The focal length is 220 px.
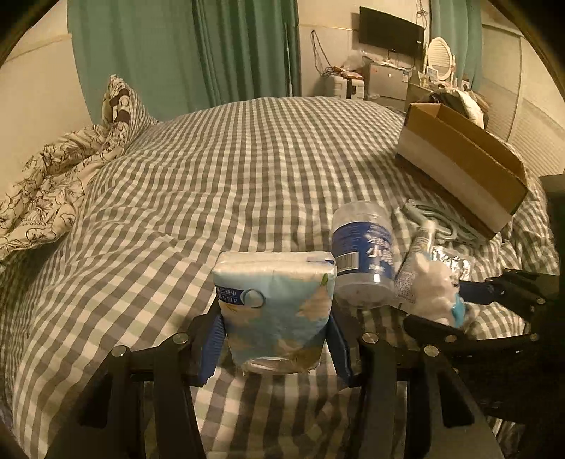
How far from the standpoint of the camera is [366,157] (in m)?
0.316

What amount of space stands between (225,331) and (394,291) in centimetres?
13.2

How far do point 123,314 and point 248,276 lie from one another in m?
0.092

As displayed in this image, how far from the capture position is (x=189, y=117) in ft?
1.668

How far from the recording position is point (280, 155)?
1.074 ft

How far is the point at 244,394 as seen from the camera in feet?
0.373

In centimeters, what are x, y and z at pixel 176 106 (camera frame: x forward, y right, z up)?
(106.6, -62.2, 84.7)

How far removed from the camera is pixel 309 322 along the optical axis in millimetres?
93

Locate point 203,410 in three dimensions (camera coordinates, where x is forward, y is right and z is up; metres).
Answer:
(0.090, -0.040, -0.095)

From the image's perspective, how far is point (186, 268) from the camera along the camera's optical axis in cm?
16.9

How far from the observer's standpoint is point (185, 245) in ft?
0.704

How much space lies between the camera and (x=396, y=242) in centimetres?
21.0

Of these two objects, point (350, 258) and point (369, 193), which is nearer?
point (350, 258)

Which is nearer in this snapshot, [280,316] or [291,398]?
[280,316]

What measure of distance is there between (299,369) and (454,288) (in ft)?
0.411

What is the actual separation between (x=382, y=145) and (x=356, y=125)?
0.091m

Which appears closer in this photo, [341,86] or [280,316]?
[280,316]

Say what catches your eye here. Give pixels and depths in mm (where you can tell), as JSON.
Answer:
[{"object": "checked bed", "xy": [230, 169], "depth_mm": 314}, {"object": "flowery blanket", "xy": [49, 184]}, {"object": "tissue pack", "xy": [275, 307], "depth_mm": 91}]
